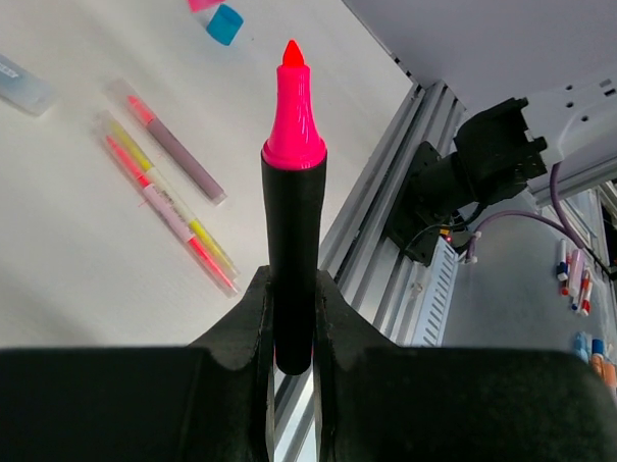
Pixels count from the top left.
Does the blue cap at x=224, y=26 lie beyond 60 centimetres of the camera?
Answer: nope
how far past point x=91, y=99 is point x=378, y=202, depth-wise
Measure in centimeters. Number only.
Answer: 17
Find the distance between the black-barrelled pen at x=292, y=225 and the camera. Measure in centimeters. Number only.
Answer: 10
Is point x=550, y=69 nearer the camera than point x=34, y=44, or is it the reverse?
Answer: point x=34, y=44
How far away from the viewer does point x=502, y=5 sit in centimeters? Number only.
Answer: 60
